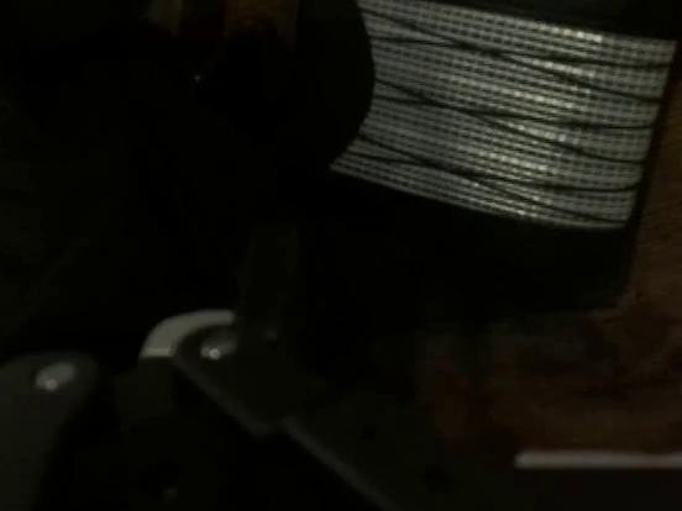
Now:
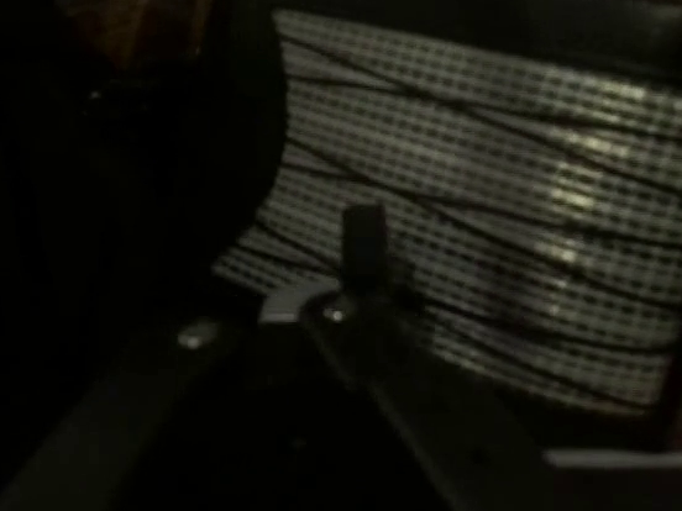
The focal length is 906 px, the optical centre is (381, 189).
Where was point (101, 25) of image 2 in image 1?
[148, 7]
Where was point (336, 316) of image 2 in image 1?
on the gripper
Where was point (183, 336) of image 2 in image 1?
on the gripper
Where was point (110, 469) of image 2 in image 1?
on the gripper
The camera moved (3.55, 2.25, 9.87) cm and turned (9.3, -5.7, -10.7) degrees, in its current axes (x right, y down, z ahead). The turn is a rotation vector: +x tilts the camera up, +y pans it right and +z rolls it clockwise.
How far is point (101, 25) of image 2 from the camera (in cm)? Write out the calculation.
In image 1: (148, 7)
Lens distortion: small
With the camera's turn undone = (148, 7) rotated by (-9.3, 5.7, 10.7) degrees = (268, 128)
Parallax in x = 268 - 101 = 167 px
Pixels from centre = 268 - 381 = -113 px
Depth = (focal length · move right - pixels from centre · move ahead) / parallax = (906 · 3.55 - (-113) · 9.87) / 167 = (3216.3 - (-1115.31)) / 167 = 4331.61 / 167 = 25.9 cm
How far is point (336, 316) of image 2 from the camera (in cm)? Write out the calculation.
In image 1: it moves with the camera, so can't triangulate
Estimated depth ≈ 12.2 cm
